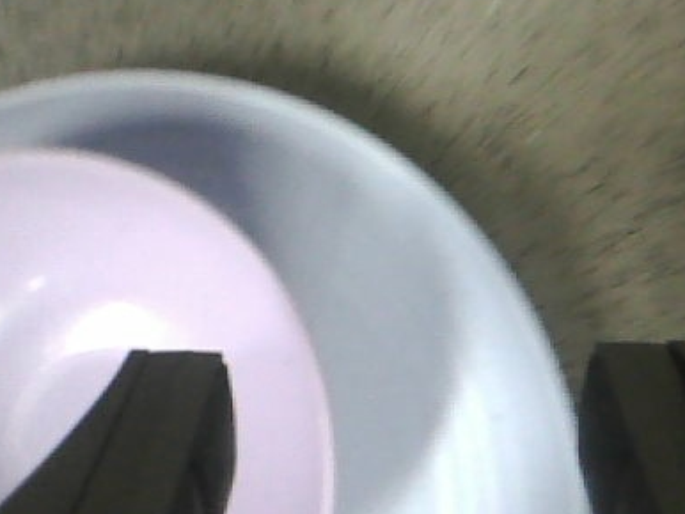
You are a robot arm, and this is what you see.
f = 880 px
Q: I'd like to know how much farther the surface at (417, 100) is than the surface at (162, 367) from where the camera is. Tell me briefly.
A: The surface at (417, 100) is 140 mm farther back.
Q: How far from the surface at (627, 155) is the surface at (412, 211)? Tell me briefly.
A: ~68 mm
Q: How far from the camera would you say the surface at (39, 371) is? Tell me briefly.
A: It's 231 mm away.
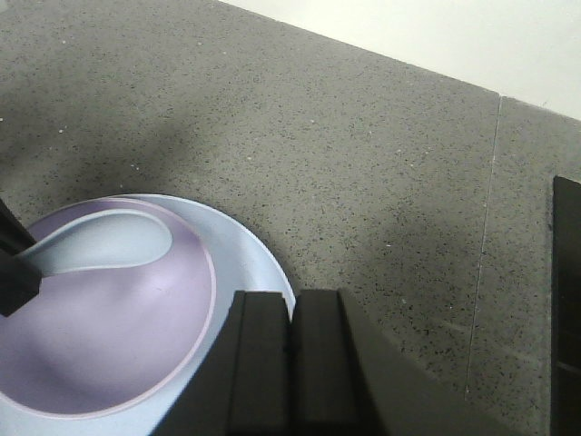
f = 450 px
Q: I'd like to know how much farther the surface at (24, 153) is than the surface at (307, 419) from where the camera is. Tell me briefly.
A: The surface at (24, 153) is 314 mm farther back.
Q: How far from the surface at (24, 153) is the surface at (490, 62)? Tell me briefly.
A: ~473 mm
Q: How far from the camera would you say the surface at (361, 365) is? Tell me briefly.
A: It's 79 mm away.
